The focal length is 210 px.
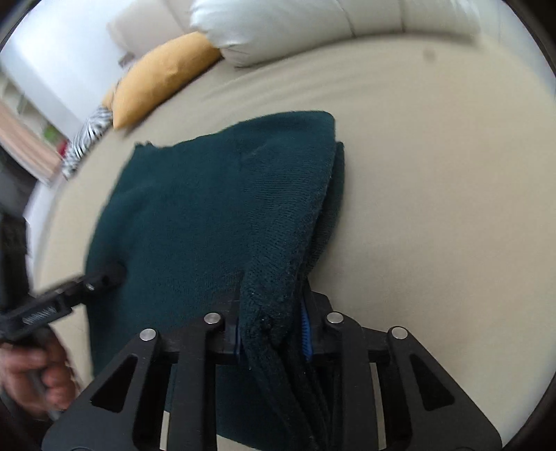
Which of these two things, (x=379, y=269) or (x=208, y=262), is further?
(x=208, y=262)

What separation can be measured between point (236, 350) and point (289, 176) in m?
0.095

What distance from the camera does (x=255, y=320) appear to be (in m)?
0.078

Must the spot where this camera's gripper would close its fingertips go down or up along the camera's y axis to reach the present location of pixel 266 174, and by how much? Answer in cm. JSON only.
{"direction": "up", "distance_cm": 6.8}

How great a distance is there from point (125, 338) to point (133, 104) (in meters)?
0.527

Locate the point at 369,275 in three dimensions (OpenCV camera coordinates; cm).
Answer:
(5.0, 2.6, 9.7)

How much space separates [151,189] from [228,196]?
104 mm

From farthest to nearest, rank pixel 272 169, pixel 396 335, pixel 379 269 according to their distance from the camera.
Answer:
1. pixel 272 169
2. pixel 379 269
3. pixel 396 335

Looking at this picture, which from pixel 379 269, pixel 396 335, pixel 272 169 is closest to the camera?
pixel 396 335

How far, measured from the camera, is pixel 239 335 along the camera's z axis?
0.072m

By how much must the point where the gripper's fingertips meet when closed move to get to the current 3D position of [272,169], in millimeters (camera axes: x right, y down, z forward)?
(1, -71, 4)

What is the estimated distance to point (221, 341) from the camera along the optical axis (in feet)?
0.223

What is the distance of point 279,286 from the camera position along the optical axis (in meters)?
0.088

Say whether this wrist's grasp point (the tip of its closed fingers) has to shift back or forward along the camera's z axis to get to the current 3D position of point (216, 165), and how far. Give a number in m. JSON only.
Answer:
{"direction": "forward", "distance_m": 0.037}

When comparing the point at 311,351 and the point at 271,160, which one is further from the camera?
the point at 271,160

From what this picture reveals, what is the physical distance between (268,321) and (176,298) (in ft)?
0.285

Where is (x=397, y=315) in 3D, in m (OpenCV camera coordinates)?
(0.061, 0.044, 0.082)

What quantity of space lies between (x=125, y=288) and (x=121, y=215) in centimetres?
8.4

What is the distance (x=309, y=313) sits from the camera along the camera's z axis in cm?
7.8

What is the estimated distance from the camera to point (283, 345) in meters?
0.080

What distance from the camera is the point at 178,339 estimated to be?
0.212 ft

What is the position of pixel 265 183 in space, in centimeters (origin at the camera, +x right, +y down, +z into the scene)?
(-0.3, -2.6, 13.2)

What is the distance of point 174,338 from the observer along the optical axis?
0.065m

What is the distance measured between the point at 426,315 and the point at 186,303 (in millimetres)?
143

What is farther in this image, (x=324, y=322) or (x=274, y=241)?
(x=274, y=241)

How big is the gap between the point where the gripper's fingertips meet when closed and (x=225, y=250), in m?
0.035

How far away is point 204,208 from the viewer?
0.504 feet
